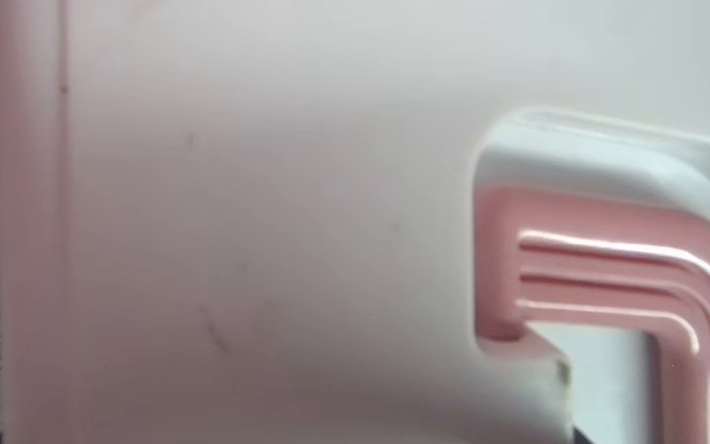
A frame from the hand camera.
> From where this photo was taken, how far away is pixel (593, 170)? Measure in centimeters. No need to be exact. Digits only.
9
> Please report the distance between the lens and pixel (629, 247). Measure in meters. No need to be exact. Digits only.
0.09
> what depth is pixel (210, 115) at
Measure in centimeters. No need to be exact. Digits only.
7
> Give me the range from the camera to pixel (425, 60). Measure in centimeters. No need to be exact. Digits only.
7
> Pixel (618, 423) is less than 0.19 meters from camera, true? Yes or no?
yes
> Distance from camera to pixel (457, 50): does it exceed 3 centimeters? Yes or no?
yes
